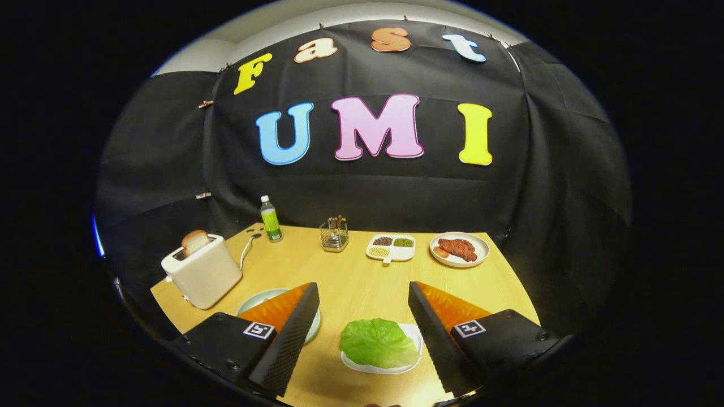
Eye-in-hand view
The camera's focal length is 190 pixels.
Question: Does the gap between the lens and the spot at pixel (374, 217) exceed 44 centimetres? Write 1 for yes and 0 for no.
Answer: 1

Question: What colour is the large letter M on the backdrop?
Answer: The letter M is pinkish purple.

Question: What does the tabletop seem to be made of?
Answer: It seems to be made of light-coloured wood.

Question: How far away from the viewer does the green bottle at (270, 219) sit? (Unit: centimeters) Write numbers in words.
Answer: seventy centimetres

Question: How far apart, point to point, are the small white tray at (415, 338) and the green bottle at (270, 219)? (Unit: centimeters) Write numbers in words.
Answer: seventy centimetres

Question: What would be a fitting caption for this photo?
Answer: A gripper reaches over a table set with food and a toaster, in front of a dark backdrop with big letters.

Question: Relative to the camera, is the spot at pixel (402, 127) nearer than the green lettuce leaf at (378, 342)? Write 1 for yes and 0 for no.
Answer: 0

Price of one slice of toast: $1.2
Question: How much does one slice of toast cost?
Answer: One slice of toast costs $1.2.

